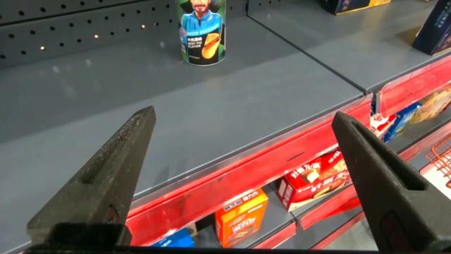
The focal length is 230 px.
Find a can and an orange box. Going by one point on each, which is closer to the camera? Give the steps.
Can: pixel (201, 13), depth: about 29.6 cm
Orange box: pixel (238, 219), depth: about 42.2 cm
Compare the depths: 29.6 < 42.2
Answer: can
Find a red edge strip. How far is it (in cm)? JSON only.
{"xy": [284, 235], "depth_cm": 56.3}
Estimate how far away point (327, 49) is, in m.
0.38
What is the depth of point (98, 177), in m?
0.08
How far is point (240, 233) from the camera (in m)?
0.48
